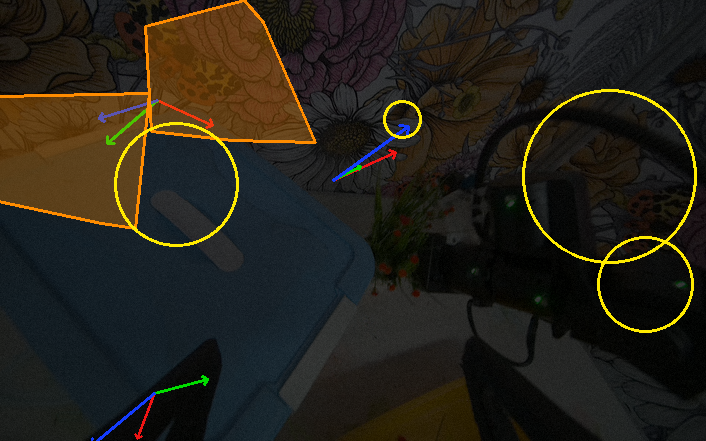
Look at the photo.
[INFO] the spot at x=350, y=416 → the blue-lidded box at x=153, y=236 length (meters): 0.325
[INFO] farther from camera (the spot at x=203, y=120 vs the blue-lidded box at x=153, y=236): spot at x=203, y=120
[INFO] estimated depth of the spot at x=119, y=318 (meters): 0.185
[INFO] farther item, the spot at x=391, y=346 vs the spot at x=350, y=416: spot at x=391, y=346
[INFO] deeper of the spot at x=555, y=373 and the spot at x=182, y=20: spot at x=555, y=373
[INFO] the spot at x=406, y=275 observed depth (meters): 0.300
